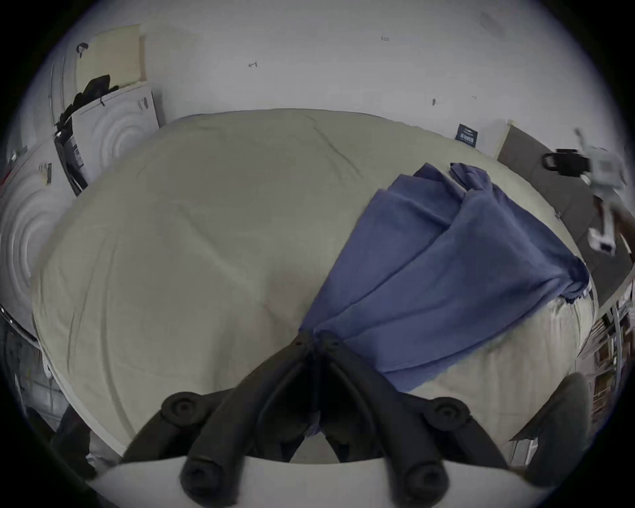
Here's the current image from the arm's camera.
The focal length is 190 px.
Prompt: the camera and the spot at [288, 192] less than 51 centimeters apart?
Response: Yes.

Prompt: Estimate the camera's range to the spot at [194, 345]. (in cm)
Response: 10.4 centimeters.

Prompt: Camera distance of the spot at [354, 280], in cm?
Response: 14.9 centimeters.

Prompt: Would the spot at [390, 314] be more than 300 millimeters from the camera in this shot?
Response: No.

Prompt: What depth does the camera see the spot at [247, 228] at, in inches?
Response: 6.8 inches.

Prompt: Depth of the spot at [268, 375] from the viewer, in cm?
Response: 6.5 centimeters.

